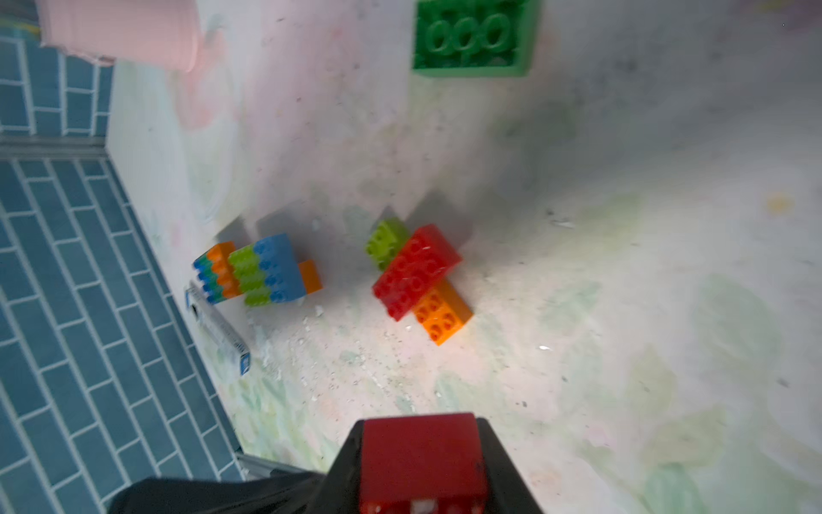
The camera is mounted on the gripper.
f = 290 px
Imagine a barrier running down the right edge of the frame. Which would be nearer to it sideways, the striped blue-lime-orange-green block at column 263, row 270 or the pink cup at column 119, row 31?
the striped blue-lime-orange-green block
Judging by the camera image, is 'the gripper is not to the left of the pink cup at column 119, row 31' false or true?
true
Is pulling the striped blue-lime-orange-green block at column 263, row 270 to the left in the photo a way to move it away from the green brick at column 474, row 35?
yes
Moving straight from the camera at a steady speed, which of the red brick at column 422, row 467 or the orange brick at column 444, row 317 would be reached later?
the orange brick
